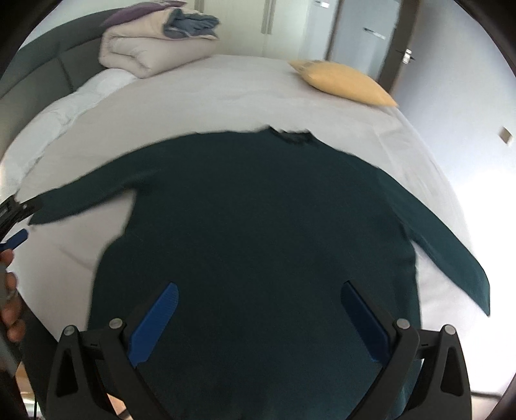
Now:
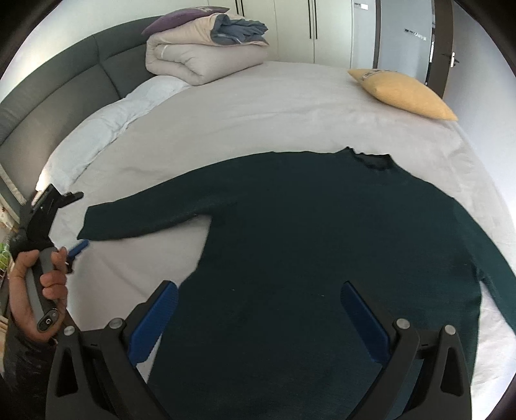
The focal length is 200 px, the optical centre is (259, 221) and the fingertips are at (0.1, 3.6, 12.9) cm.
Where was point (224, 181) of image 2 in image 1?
[151, 159]
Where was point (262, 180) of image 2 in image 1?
[183, 156]
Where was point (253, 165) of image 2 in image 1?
[178, 144]
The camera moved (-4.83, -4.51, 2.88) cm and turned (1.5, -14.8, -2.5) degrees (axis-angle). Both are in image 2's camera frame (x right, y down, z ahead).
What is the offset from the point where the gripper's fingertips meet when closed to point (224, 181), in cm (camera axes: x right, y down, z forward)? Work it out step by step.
Match in image 1: (151, 159)
Lens distortion: too large to triangulate
Depth ≈ 33.4 cm
Right of the camera ≈ -6.1 cm
Down from the camera ≈ -6.9 cm
From the fingertips = (right, down, depth) - fingertips = (-6.1, -6.9, 33.4) - (0.1, 3.6, 12.9) = (-6.2, -10.5, 20.5) cm
If I closed now, would that point be between the fingertips? no
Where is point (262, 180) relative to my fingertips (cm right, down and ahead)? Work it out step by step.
Match in image 1: (183, 156)
Lens distortion: too large to triangulate
Depth ≈ 32.1 cm
Right of the camera = (x - centre x) × depth / focal length = (262 - 259) × 32.1 / 200 = 0.5 cm
Down from the camera = (y - centre y) × depth / focal length = (180 - 221) × 32.1 / 200 = -6.6 cm
From the fingertips = (right, down, depth) - fingertips = (0.5, -6.6, 32.1) - (0.1, 3.6, 12.9) = (0.4, -10.2, 19.2) cm
If I closed now, would that point be between the fingertips? no
